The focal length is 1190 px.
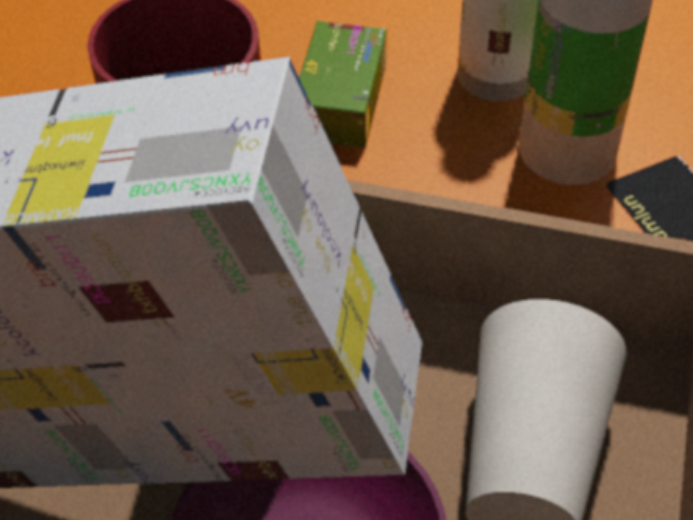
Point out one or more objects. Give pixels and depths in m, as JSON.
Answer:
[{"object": "box", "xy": [99, 288], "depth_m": 0.381}]

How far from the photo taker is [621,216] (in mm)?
678

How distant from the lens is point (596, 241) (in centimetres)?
57.4

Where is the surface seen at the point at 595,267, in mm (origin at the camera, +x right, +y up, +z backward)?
(125, -4, -588)

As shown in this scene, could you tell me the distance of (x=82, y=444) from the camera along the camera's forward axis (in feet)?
1.531

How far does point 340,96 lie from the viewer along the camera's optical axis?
0.701 metres

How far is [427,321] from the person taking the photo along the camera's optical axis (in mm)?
630

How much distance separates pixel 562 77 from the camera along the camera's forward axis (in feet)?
2.085

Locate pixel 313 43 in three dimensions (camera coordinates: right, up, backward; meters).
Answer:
(-0.020, 0.133, -0.731)

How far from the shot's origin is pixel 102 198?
1.172 ft

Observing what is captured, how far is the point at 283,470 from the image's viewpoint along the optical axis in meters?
0.461

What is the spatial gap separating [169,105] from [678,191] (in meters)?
0.401
